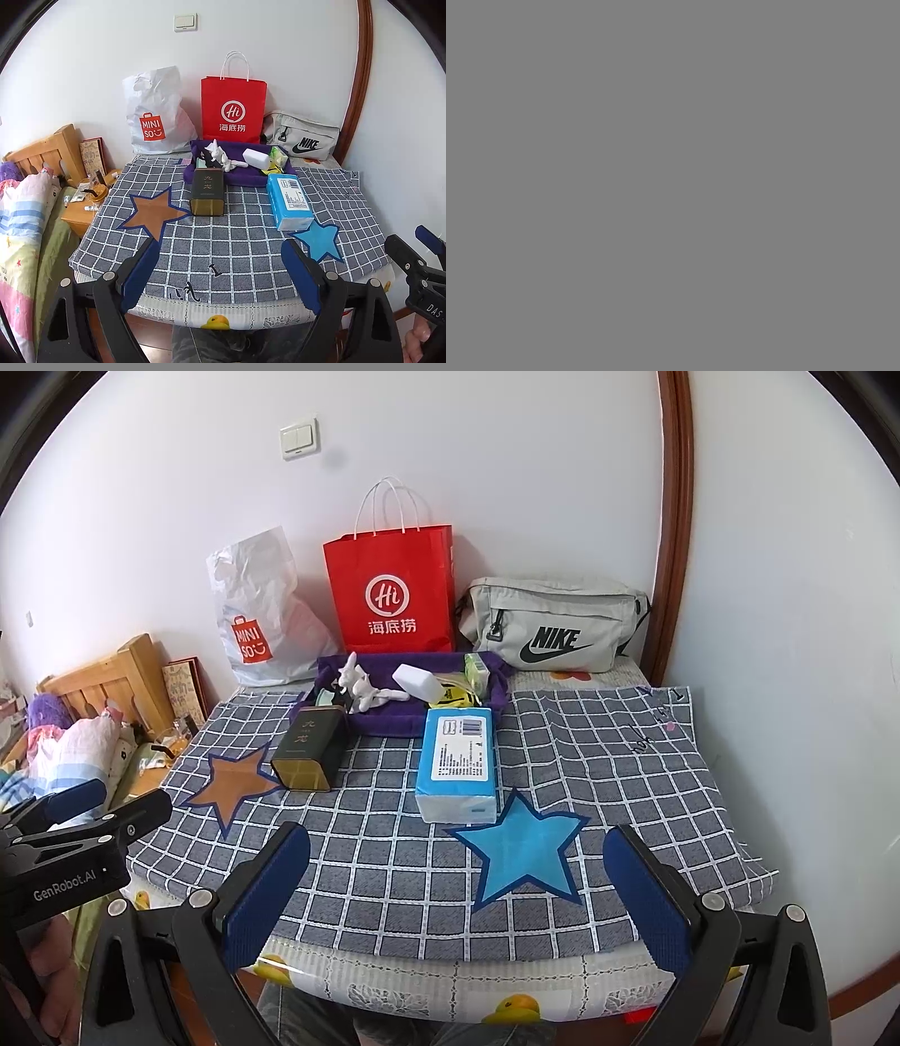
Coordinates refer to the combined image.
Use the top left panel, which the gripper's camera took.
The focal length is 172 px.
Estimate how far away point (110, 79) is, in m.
0.518
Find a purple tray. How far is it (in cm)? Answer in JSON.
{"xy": [245, 180], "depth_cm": 49.2}
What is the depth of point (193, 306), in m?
0.266
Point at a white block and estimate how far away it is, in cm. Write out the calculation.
Pixel: (256, 158)
Edge pixels: (242, 154), (270, 163)
Apparent span = √((270 − 242)² + (163 − 154)²) = 29 px
Real span ≈ 9.1 cm
Depth = focal length × real span / apparent span = 172 × 9.1 / 29 = 54.0 cm
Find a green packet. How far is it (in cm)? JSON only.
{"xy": [278, 156], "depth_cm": 55.3}
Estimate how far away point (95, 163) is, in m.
0.746
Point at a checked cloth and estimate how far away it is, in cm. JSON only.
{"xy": [245, 251], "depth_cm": 35.6}
